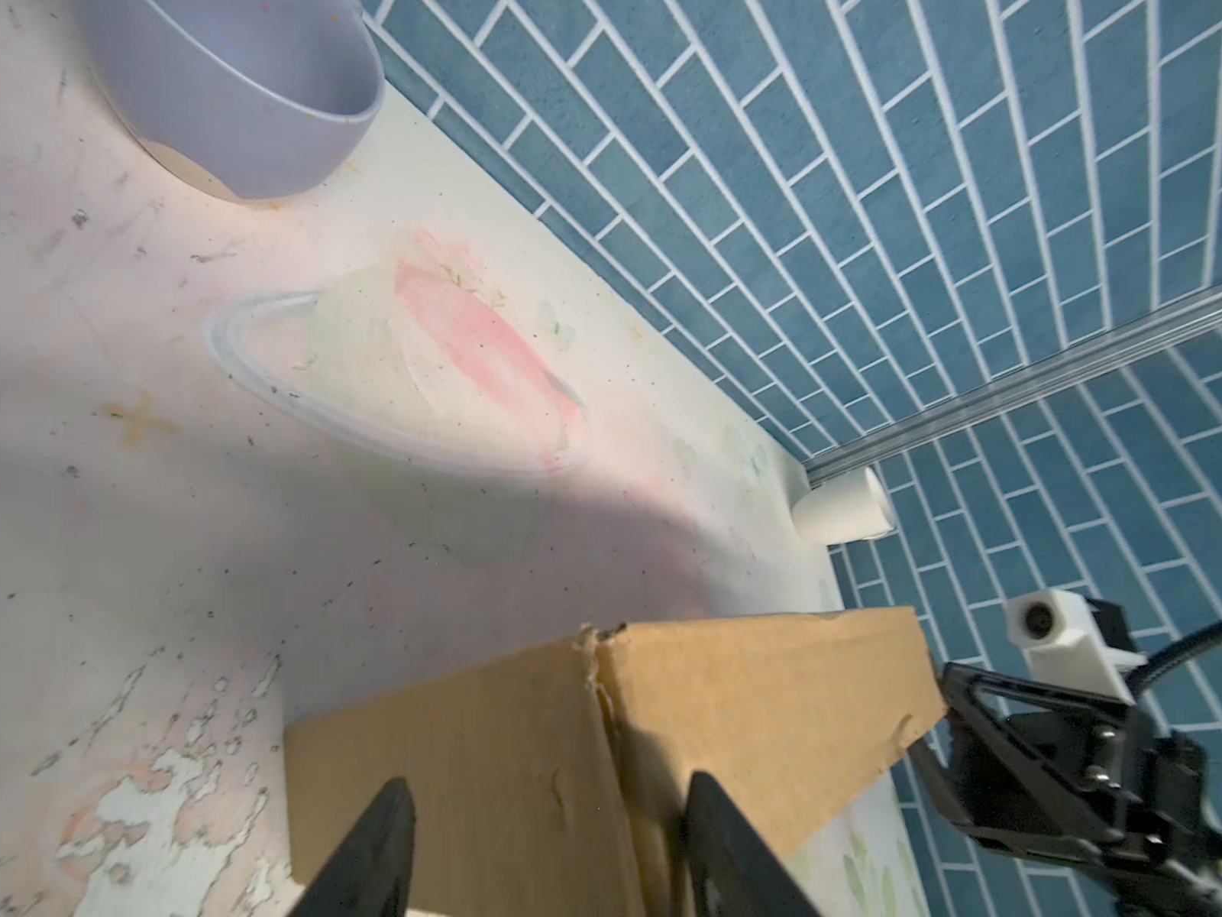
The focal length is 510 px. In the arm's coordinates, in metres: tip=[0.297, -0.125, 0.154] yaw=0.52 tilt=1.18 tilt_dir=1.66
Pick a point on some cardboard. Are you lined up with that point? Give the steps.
Cardboard: pixel (544, 750)
Spot straight below the gripper: (546, 782)
Error right in the picture ≈ -0.002 m
Error up in the picture ≈ 0.005 m
Picture right, in the arm's axes = (cos(yaw), sin(yaw)) = (cos(0.52), sin(0.52)) = (0.868, 0.497)
Picture up, in the arm's axes = (-sin(yaw), cos(yaw)) = (-0.497, 0.868)
Move = error right × picture right + error up × picture up = -0.002 × (0.868, 0.497) + 0.005 × (-0.497, 0.868) = (-0.004, 0.003) m
New position = tip + move = (0.297, -0.125) + (-0.004, 0.003) = (0.293, -0.122) m
Distance to move = √((-0.004)² + 0.003²) = 0.005 m
Lined up (within 0.02 m)? 0.005 < 0.02, so yes
